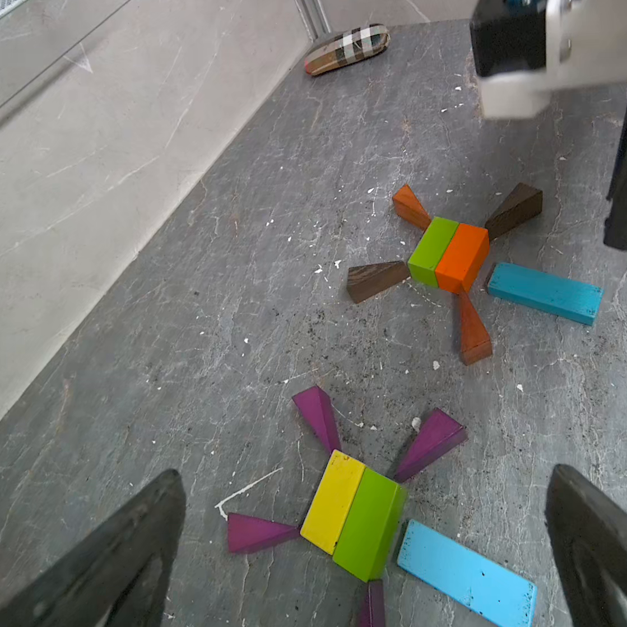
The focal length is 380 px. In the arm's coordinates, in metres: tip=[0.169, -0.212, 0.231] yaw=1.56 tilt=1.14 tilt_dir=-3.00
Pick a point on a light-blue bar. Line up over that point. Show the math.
Light-blue bar: pixel (468, 576)
Where the gripper would land: (465, 547)
Offset right in the image ≈ 0.000 m
Offset up in the image ≈ -0.015 m
Image right, in the arm's axes = (cos(yaw), sin(yaw)) = (cos(1.56), sin(1.56)) = (0.011, 1.000)
Image up, in the arm's axes = (-sin(yaw), cos(yaw)) = (-1.000, 0.011)
Move = offset right × image right + offset up × image up = 0.000 × (0.011, 1.000) + (-0.015) × (-1.000, 0.011) = (0.015, 0.000) m
New position = tip + move = (0.169, -0.212) + (0.015, 0.000) = (0.184, -0.212) m
Distance to move = √(0.015² + 0.000²) = 0.015 m
Lined up already (within 0.02 m)? 0.015 < 0.02, so yes
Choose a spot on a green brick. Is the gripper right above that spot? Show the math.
Green brick: pixel (370, 532)
Where the gripper would land: (465, 547)
Offset right in the image ≈ -0.061 m
Offset up in the image ≈ 0.009 m
Image right, in the arm's axes = (cos(yaw), sin(yaw)) = (cos(1.56), sin(1.56)) = (0.011, 1.000)
Image up, in the arm's axes = (-sin(yaw), cos(yaw)) = (-1.000, 0.011)
Move = offset right × image right + offset up × image up = -0.061 × (0.011, 1.000) + 0.009 × (-1.000, 0.011) = (-0.010, -0.061) m
New position = tip + move = (0.169, -0.212) + (-0.010, -0.061) = (0.159, -0.273) m
Distance to move = √((-0.010)² + (-0.061)²) = 0.062 m
Lined up (within 0.02 m)? 0.062 ≥ 0.02, so no
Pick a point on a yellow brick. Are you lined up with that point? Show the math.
Yellow brick: pixel (333, 504)
Where the gripper would land: (465, 547)
Offset right in the image ≈ -0.089 m
Offset up in the image ≈ 0.027 m
Image right, in the arm's axes = (cos(yaw), sin(yaw)) = (cos(1.56), sin(1.56)) = (0.011, 1.000)
Image up, in the arm's axes = (-sin(yaw), cos(yaw)) = (-1.000, 0.011)
Move = offset right × image right + offset up × image up = -0.089 × (0.011, 1.000) + 0.027 × (-1.000, 0.011) = (-0.028, -0.089) m
New position = tip + move = (0.169, -0.212) + (-0.028, -0.089) = (0.141, -0.301) m
Distance to move = √((-0.028)² + (-0.089)²) = 0.093 m
Lined up (within 0.02 m)? 0.093 ≥ 0.02, so no
